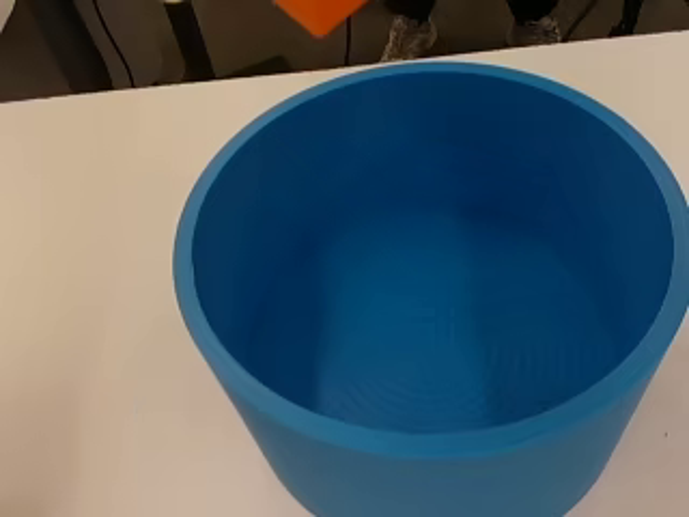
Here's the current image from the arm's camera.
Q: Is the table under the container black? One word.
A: White
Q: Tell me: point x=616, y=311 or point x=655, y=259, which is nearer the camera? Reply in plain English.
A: Closer: point x=655, y=259
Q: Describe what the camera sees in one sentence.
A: An empty blue round container sits on a white table, with part of an orange object at the top edge and someone's shoes and some cables visible on the floor beyond.
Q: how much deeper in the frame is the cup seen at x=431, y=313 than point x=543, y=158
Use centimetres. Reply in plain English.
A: The cup seen at x=431, y=313 is 4.6 centimeters farther back.
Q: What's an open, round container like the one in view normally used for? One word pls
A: Storage
